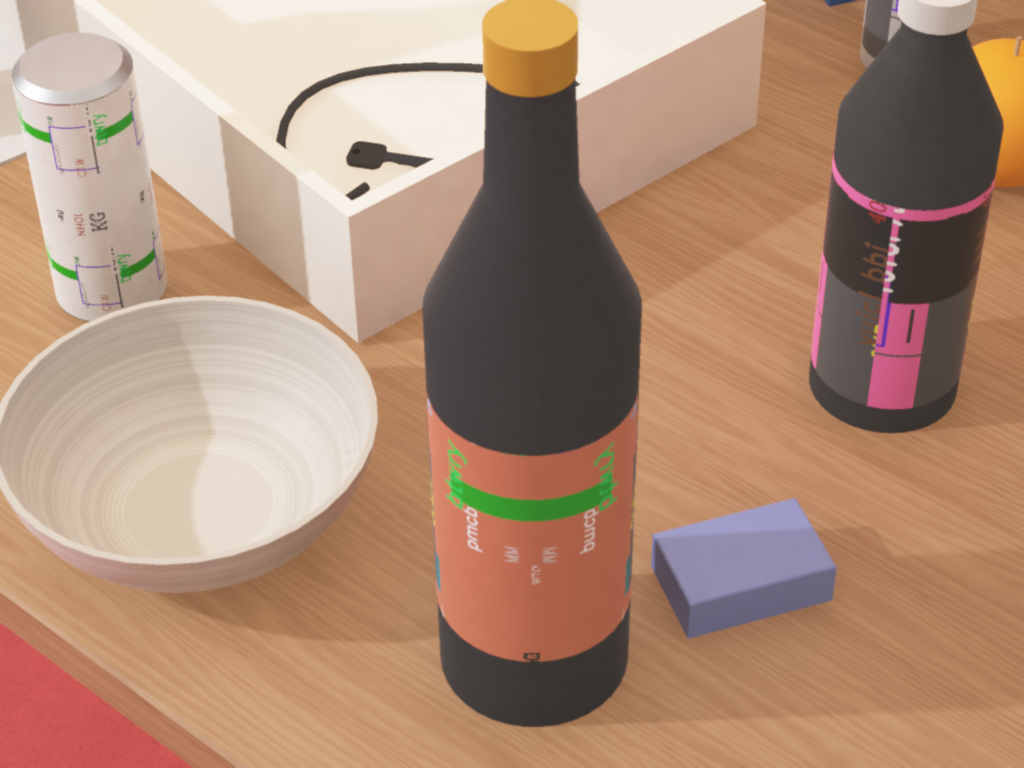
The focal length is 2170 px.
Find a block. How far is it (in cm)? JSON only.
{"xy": [742, 567], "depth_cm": 87.8}
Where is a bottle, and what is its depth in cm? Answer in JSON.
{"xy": [532, 402], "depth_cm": 72.7}
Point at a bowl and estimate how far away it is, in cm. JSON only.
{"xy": [187, 441], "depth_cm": 95.8}
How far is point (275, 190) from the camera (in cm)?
100.4
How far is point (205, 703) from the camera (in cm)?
85.8
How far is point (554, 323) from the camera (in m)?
0.714
